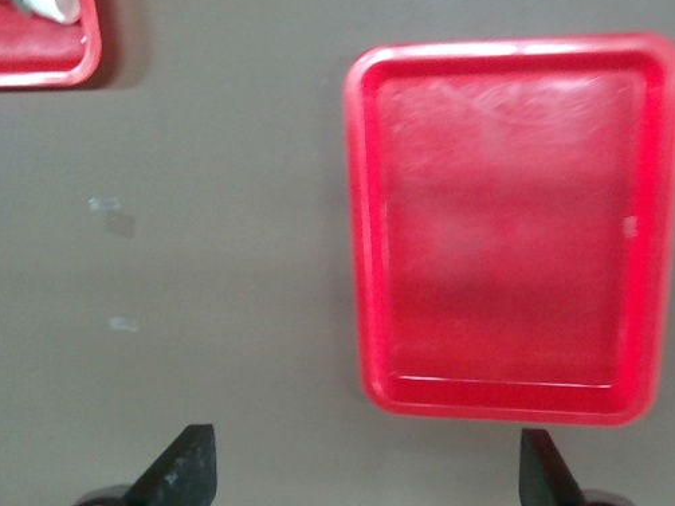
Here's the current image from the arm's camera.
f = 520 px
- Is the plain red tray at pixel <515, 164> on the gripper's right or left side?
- With the gripper as reference, the plain red tray at pixel <515, 164> sits to the right.
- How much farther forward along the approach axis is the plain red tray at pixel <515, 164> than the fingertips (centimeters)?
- The gripper's remaining advance to be level with the plain red tray at pixel <515, 164> is 30.0 centimeters.
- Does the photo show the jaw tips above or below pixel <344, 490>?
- The jaw tips appear above pixel <344, 490> in the photo.
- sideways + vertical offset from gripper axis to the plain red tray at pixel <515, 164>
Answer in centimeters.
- The alignment correction needed for the plain red tray at pixel <515, 164> in the gripper's own frame is 10.8 centimeters right and 10.0 centimeters up.
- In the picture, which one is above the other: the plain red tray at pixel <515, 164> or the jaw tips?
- In the picture, the plain red tray at pixel <515, 164> is above the jaw tips.
